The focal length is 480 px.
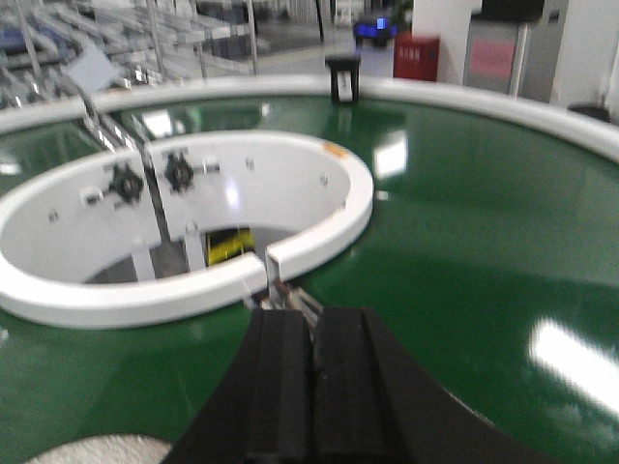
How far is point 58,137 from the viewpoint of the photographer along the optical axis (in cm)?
122.8

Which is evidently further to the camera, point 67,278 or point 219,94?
point 219,94

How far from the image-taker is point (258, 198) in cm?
110.7

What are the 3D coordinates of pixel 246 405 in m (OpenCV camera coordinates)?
(-0.011, 0.033, 0.085)

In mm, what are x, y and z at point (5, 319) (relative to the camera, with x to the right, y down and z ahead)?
(-378, 127, 599)

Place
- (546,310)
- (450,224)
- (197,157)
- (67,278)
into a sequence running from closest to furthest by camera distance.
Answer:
(546,310) < (450,224) < (67,278) < (197,157)

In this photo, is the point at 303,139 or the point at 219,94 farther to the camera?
the point at 219,94

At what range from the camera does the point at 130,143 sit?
1.166 m

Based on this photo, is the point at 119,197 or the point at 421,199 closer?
the point at 421,199

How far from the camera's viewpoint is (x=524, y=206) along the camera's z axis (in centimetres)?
80.0

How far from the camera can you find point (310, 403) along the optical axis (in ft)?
0.287

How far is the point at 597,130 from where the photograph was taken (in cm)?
100.6

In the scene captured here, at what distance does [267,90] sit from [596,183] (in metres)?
0.991

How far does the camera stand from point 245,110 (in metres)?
1.375

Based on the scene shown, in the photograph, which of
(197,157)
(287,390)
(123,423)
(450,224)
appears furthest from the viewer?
(197,157)

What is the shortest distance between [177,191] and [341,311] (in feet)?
3.305

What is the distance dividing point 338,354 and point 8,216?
2.727 feet

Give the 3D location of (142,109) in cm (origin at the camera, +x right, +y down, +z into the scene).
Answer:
(-49.9, -32.3, 143.8)

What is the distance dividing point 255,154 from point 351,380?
0.998 meters

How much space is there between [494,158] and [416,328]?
55.9 centimetres

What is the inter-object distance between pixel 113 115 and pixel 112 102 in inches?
2.64

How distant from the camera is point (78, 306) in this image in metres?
0.563

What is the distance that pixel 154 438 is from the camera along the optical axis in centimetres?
44.4
